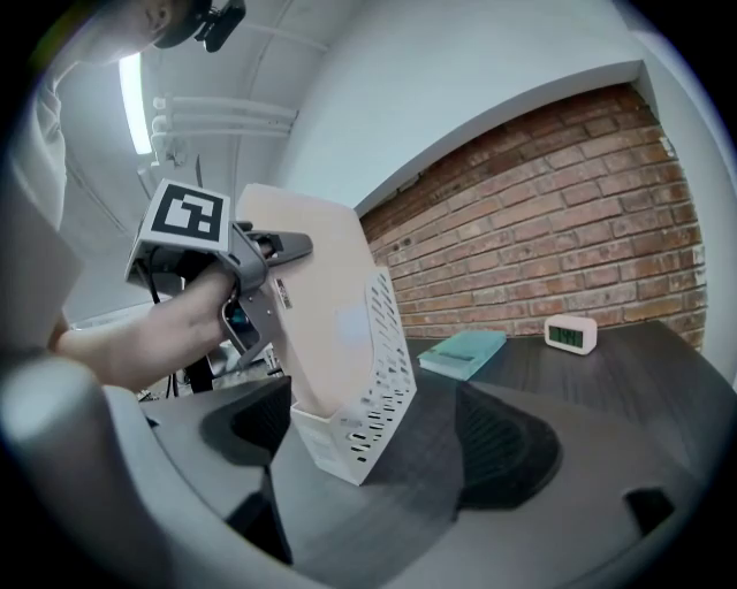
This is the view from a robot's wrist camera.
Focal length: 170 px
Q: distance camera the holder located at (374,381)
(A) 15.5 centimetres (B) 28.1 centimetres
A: B
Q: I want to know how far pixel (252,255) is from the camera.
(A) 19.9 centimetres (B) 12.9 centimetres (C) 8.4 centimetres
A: B
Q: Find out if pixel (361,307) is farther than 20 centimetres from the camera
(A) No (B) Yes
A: B
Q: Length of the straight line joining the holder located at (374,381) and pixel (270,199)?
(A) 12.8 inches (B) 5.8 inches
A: A
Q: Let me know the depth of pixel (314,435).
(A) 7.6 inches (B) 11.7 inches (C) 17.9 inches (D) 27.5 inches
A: A
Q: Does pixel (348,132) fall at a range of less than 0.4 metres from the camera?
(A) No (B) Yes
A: A
